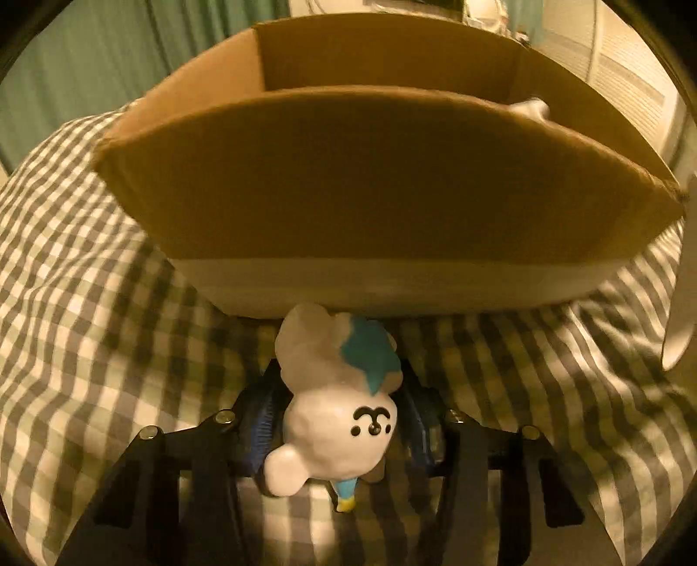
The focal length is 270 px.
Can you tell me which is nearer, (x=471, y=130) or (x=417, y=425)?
(x=471, y=130)

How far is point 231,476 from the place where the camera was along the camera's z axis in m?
0.054

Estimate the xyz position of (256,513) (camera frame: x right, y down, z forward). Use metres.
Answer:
(-0.032, 0.084, 0.076)

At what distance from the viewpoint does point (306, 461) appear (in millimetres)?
74

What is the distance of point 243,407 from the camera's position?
7.7 cm

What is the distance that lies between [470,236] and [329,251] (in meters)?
0.033

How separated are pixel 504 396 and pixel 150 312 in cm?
17.4

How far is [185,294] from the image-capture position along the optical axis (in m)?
0.121

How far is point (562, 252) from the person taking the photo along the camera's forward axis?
0.056 meters

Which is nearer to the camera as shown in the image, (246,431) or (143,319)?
(246,431)

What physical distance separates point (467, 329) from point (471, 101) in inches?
4.42

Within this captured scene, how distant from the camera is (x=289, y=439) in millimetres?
77

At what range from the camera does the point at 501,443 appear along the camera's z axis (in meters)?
0.061

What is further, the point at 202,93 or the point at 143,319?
the point at 143,319

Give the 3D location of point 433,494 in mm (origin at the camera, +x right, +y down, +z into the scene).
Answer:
(39, 81, 84)

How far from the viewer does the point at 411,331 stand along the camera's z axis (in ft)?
0.399

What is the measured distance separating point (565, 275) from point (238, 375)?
0.136 m

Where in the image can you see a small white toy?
[336,409]
